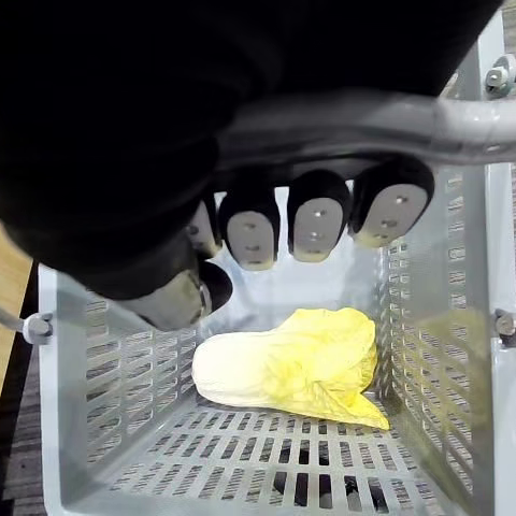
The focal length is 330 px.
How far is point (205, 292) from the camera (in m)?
0.106
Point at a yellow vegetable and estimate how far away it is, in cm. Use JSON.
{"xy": [282, 375], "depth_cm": 32.0}
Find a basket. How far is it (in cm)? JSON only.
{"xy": [133, 443], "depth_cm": 25.4}
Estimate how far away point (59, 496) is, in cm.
19.0
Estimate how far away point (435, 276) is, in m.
0.201
